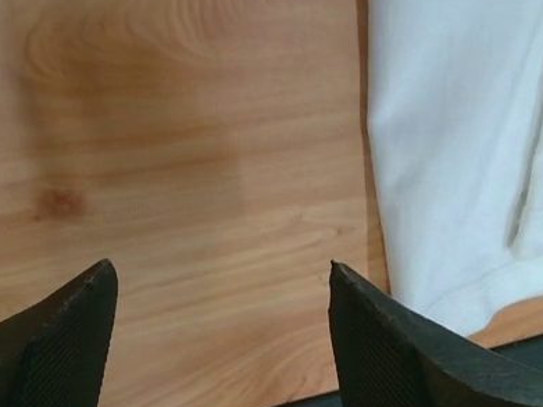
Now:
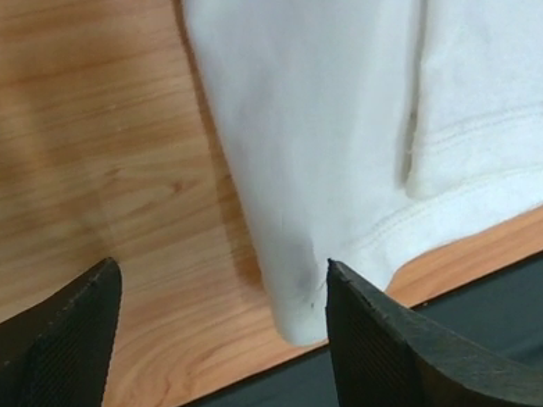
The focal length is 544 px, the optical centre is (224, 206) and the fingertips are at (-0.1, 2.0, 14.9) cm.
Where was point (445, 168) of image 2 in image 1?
out of view
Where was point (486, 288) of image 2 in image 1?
out of view
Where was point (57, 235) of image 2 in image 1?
[249, 257]
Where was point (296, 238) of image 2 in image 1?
[423, 278]
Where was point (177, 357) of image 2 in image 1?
[314, 358]
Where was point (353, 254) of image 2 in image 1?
[464, 295]
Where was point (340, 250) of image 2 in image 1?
[455, 291]
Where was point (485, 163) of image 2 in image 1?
out of view
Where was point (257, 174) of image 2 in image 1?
[402, 228]
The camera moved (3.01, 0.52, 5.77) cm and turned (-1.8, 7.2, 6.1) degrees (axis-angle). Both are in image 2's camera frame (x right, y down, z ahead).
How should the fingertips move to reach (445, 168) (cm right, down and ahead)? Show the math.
Match in image 1: out of view, so can't triangulate
Estimated depth ≈ 16.7 cm
Right of the camera = (x − centre x) × depth / focal length = (445 − 224) × 16.7 / 544 = 6.8 cm
Down from the camera = (y − centre y) × depth / focal length = (168 − 206) × 16.7 / 544 = -1.2 cm
From the fingertips = (right, down, depth) − fingertips = (6.8, -1.2, 16.7) − (-0.1, 2.0, 14.9) = (6.9, -3.2, 1.8) cm
Between the fingers? no
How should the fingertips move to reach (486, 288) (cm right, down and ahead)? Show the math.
Match in image 1: out of view, so can't triangulate
Estimated depth ≈ 21.2 cm
Right of the camera = (x − centre x) × depth / focal length = (486 − 224) × 21.2 / 544 = 10.2 cm
Down from the camera = (y − centre y) × depth / focal length = (288 − 206) × 21.2 / 544 = 3.2 cm
From the fingertips = (right, down, depth) − fingertips = (10.2, 3.2, 21.2) − (-0.1, 2.0, 14.9) = (10.3, 1.2, 6.3) cm
Between the fingers? no
